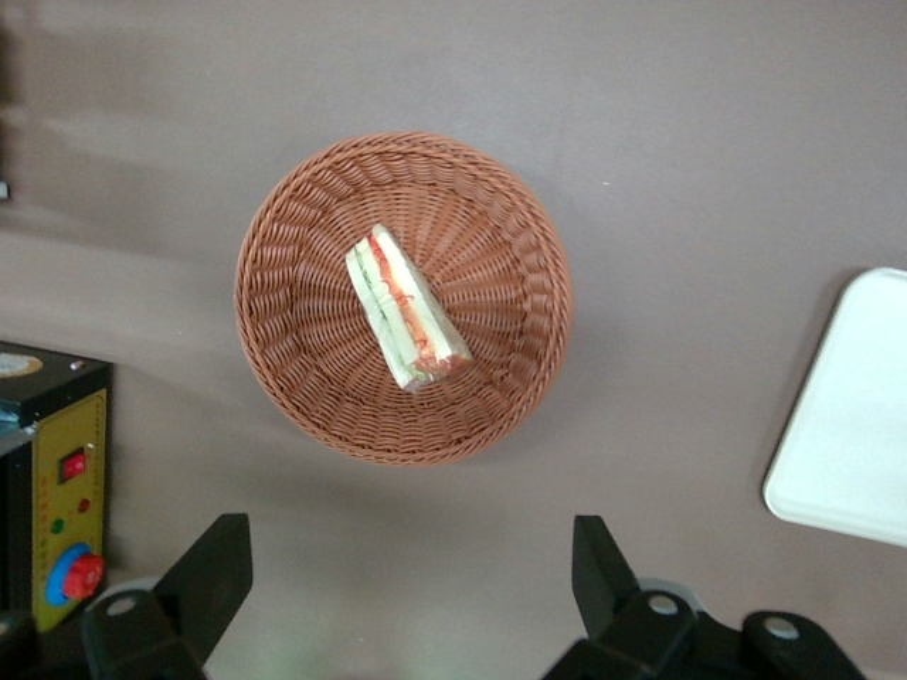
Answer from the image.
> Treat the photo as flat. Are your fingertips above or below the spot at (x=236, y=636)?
above
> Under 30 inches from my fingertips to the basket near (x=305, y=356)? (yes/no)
yes
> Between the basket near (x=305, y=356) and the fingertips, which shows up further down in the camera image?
the fingertips
